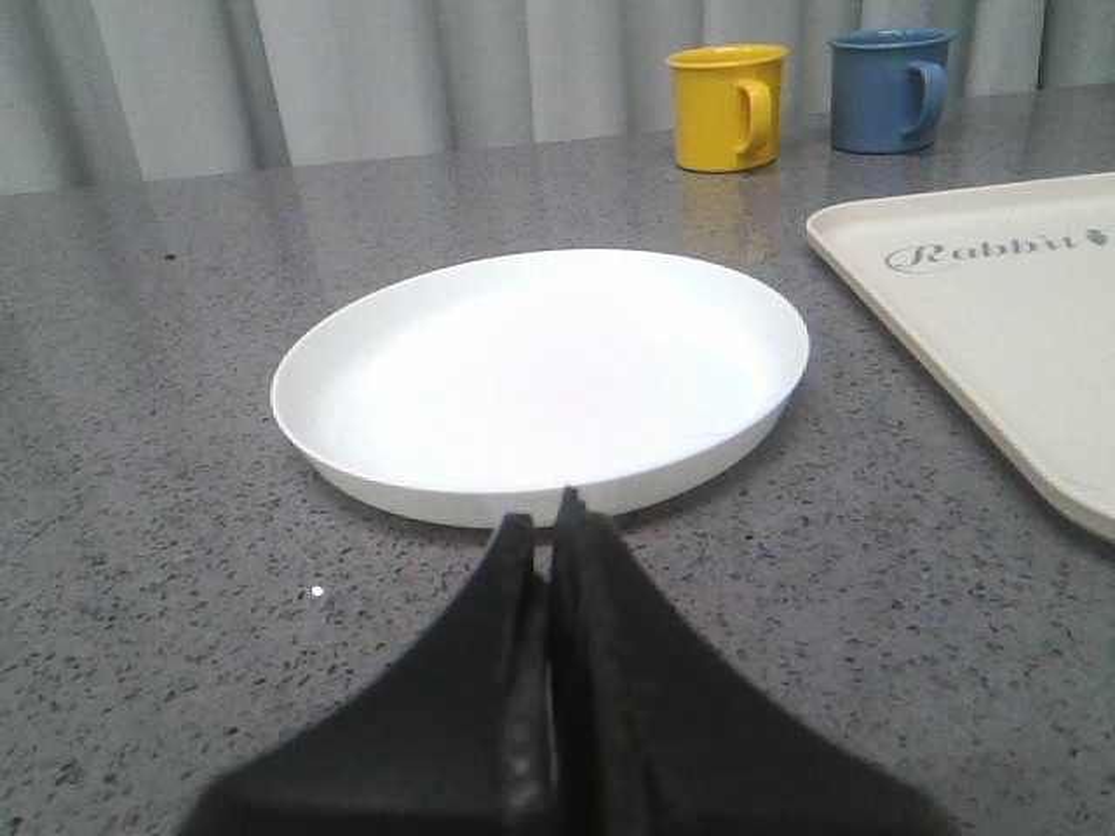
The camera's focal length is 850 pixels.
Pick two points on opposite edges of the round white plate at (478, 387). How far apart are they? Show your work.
Real size ~ 17.0 cm
Opposite edges: (283, 431), (807, 343)
Apparent size = sqrt((807 - 283)**2 + (431 - 343)**2) = 531 px
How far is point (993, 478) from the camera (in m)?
0.241
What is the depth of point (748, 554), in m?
0.222
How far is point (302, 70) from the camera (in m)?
0.673
